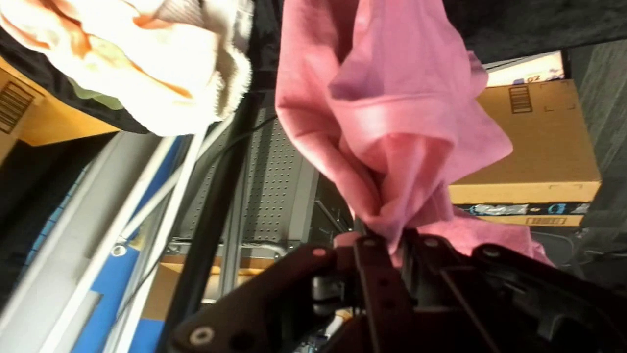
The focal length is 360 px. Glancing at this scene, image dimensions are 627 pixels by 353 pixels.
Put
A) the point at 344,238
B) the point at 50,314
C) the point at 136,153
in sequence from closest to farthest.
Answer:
the point at 344,238, the point at 50,314, the point at 136,153

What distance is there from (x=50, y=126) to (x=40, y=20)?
42.4 cm

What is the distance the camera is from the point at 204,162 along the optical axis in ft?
4.355

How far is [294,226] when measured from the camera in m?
1.105

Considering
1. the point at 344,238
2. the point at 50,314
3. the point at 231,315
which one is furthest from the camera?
the point at 50,314

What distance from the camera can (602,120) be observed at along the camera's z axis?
1.446 metres

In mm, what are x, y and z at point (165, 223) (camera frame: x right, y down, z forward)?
(-497, 149, 1188)

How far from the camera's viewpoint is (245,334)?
8.7 cm

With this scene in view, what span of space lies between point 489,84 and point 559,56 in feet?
0.474

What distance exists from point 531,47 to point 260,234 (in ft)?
2.971

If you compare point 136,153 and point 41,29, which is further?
point 136,153

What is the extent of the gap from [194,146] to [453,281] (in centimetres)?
122.3

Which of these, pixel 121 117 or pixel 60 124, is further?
pixel 60 124

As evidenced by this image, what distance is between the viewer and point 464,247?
0.169 metres

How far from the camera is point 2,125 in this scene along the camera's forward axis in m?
0.541

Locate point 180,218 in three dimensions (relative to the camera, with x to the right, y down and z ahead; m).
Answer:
(-0.464, 0.138, 1.233)

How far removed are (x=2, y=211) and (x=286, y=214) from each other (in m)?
0.696

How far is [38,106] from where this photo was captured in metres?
0.594

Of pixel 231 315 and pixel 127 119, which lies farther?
pixel 127 119

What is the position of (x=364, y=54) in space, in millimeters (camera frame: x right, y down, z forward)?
(21, -52, 152)

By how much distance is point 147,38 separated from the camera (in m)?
0.317

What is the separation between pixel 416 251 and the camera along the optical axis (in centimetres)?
12.8

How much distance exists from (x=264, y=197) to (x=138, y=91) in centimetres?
84.5
